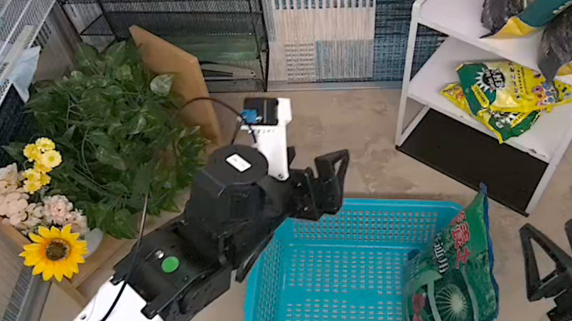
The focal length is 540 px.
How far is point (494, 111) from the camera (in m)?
0.91
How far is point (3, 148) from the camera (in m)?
0.76
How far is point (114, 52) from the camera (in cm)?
86.5
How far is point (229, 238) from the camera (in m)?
0.50
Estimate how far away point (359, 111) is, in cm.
118.8
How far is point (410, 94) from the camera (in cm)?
98.0
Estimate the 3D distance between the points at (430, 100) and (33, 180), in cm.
64.0
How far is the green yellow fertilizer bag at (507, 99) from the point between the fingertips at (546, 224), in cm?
32.4
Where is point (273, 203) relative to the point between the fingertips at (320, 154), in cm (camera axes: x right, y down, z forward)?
-4.6, 4.9, -11.7
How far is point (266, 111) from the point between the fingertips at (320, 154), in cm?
14.0
